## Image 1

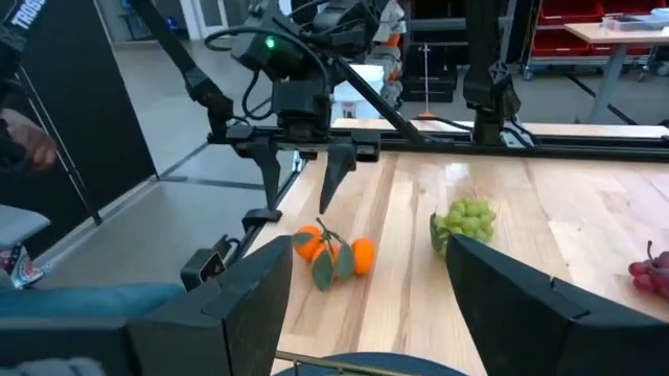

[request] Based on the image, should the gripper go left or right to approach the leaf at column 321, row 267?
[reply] left
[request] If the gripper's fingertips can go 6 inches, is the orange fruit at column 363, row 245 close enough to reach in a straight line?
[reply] Nope.
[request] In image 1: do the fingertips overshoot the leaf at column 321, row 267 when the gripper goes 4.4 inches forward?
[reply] Nope.
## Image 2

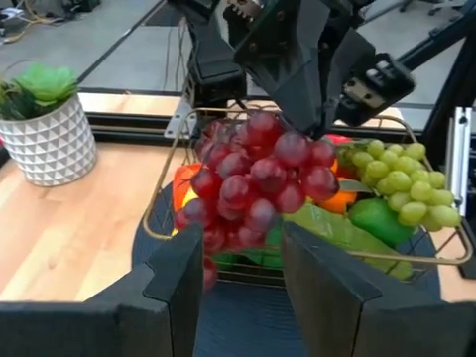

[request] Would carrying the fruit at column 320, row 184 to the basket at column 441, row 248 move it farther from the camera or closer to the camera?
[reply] farther
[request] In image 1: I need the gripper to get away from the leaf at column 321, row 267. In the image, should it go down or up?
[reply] up
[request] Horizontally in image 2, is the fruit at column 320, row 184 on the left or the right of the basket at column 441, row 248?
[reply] left
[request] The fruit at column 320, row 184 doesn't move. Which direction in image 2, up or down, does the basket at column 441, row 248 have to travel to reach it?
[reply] up
